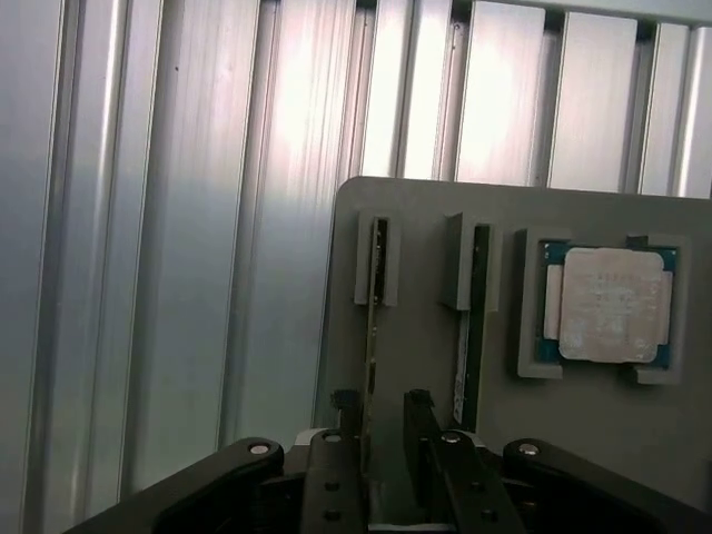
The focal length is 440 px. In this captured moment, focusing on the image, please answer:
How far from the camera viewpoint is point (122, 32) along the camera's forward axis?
0.182m

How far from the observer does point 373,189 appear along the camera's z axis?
0.177 metres

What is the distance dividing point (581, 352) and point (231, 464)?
0.134 metres

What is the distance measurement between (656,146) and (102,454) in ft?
0.884

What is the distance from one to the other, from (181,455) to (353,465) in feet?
0.390

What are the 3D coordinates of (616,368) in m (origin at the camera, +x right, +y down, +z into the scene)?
(0.107, 0.039, 0.177)

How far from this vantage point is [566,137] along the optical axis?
0.607 ft

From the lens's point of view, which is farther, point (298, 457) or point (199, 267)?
point (199, 267)

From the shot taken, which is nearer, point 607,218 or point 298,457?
point 298,457

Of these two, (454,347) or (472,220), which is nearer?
(472,220)

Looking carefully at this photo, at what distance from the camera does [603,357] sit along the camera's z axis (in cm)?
16.5

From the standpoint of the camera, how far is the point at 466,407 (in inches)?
6.39

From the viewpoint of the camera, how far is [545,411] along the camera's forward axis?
0.581ft

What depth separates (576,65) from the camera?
0.607ft

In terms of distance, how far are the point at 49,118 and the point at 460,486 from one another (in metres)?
0.207

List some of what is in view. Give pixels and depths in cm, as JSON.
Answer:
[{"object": "holder", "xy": [418, 206], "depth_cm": 17.6}, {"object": "processor", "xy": [606, 306], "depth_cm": 16.5}, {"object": "ram", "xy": [378, 261], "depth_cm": 15.8}]

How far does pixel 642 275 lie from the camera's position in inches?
6.49

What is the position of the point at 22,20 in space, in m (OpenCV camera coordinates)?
(-0.138, -0.105, 0.181)
